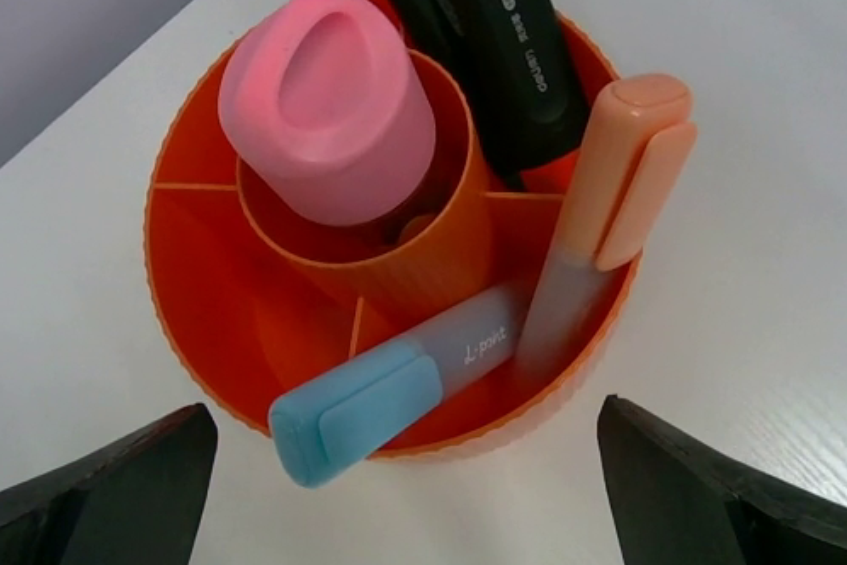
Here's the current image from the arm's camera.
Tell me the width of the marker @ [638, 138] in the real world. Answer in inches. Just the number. 0.8
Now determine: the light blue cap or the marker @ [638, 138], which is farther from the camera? light blue cap
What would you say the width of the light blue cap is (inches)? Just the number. 0.8
